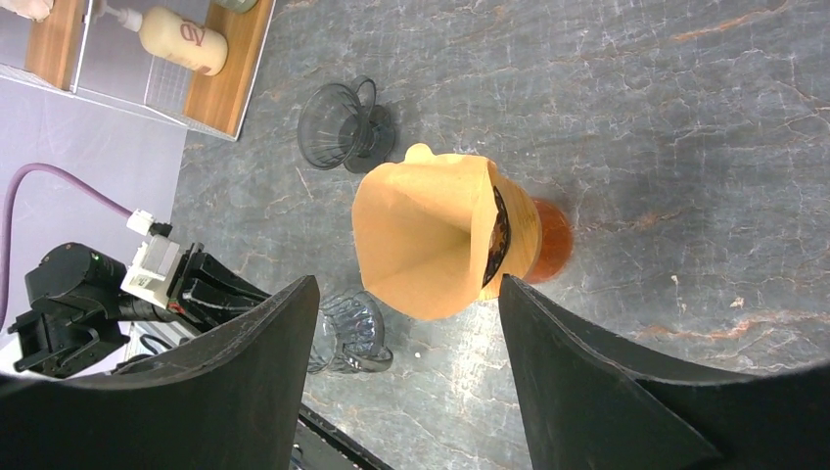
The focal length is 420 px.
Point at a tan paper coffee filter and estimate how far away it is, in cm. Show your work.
Pixel: (425, 211)
Endpoints: (358, 261), (523, 192)
Size in the image = sqrt((523 - 358)^2 + (261 - 192)^2) = 179 px
Real size: about 13.0 cm
Distance from the camera = focal length * real size / size in the image = 420 * 13.0 / 179 = 30.5 cm
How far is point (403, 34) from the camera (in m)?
0.553
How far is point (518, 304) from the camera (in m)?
0.125
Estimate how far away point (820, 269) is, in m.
0.321
